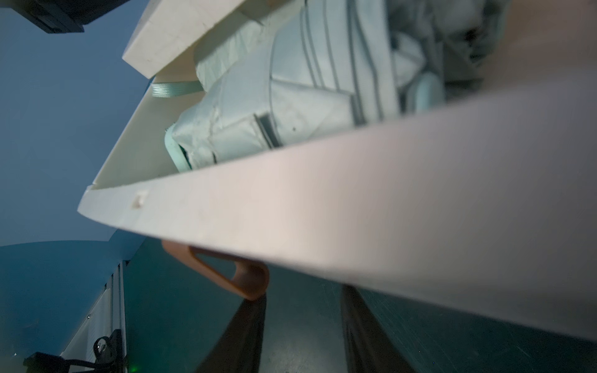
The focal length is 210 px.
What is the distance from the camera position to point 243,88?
74 millimetres

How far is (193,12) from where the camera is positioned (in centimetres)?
8.9

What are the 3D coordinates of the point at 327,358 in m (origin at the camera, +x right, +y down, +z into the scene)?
(0.030, 0.173, 0.215)

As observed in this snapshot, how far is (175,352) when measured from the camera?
0.341 metres

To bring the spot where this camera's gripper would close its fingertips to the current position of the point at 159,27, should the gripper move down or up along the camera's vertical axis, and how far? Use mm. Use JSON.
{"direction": "up", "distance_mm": 122}

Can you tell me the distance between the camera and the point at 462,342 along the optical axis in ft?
0.548

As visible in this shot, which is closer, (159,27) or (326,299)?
(159,27)

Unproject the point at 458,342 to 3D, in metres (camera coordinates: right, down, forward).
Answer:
(0.129, 0.124, 0.169)

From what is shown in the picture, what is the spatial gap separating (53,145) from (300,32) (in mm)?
694

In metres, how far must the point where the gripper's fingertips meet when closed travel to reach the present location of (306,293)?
0.183

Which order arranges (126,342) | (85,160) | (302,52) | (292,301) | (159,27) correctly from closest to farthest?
1. (302,52)
2. (159,27)
3. (292,301)
4. (126,342)
5. (85,160)

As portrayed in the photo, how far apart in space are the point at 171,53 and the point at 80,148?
59.3cm

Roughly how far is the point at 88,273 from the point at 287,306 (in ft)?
2.167

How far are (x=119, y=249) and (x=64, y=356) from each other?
0.282 m

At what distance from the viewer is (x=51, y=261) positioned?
0.527 metres

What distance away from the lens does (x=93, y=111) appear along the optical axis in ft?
1.644

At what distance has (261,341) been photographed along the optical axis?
3.43 inches

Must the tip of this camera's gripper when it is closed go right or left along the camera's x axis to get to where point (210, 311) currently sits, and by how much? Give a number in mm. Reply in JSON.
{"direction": "left", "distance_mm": 146}

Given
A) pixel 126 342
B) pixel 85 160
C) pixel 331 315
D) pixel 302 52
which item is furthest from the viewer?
pixel 85 160

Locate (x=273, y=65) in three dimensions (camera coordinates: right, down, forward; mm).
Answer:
(-8, -33, 65)

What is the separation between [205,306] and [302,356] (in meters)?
0.198

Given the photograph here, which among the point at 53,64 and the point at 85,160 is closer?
the point at 53,64

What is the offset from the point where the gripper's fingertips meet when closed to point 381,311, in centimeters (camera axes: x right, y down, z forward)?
(7.8, 7.2, 11.2)

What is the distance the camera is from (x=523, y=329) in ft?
0.496

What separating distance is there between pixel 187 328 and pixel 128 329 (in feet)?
0.728

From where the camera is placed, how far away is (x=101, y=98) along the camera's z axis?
1.652ft

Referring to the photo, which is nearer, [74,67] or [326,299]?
[326,299]
